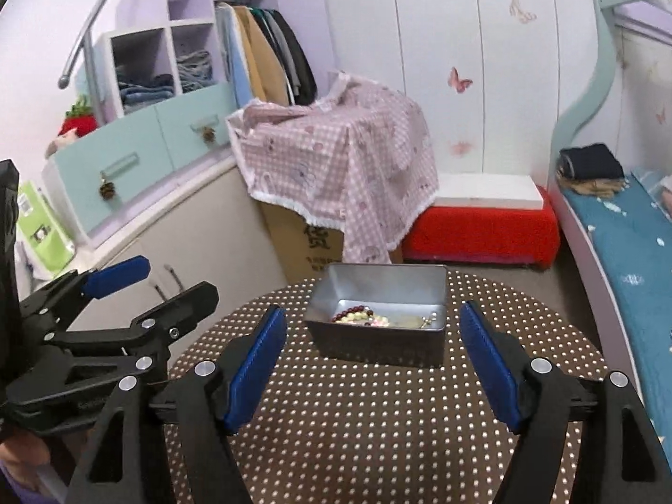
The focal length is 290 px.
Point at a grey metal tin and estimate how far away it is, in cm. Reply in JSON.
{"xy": [375, 341], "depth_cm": 27.5}
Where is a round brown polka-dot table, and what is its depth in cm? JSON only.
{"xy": [375, 433], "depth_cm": 23.2}
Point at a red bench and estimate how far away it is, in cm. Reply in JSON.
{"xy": [484, 225], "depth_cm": 125.1}
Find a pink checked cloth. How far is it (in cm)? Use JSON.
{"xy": [337, 159], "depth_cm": 80.9}
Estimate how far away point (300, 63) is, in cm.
120.6
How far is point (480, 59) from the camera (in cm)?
114.5
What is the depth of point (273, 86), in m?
1.057
